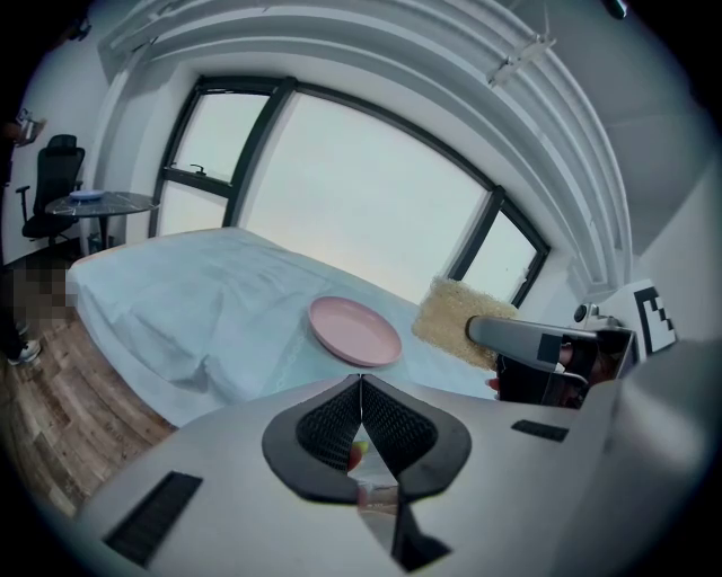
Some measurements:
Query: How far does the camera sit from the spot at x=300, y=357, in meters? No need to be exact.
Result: 0.28 meters
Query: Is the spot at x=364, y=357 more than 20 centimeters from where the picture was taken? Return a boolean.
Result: true
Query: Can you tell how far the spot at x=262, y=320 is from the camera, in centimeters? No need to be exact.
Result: 32 centimeters
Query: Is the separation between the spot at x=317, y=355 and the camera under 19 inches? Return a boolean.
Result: true
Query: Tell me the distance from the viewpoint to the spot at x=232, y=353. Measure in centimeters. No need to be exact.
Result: 22 centimeters
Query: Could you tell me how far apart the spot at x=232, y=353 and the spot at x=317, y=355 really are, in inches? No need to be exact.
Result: 6 inches
